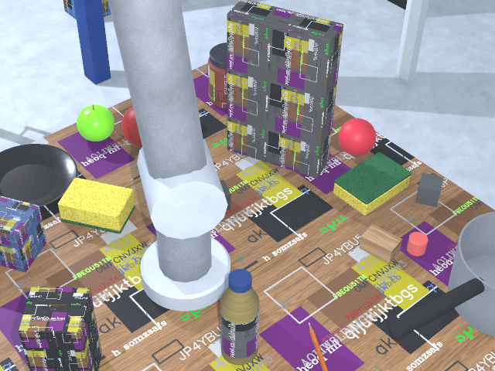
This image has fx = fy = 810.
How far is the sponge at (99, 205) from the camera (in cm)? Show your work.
True span ≈ 11.4 cm
Endpoints: (61, 197), (132, 213)
Apparent span = √((132 − 61)² + (213 − 197)²) = 73 px
Depth = focal length × true span ÷ apparent span = 810 × 11.4 ÷ 73 = 126.5 cm
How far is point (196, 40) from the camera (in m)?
2.86
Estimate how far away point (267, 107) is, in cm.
134.9
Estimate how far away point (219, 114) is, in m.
1.53
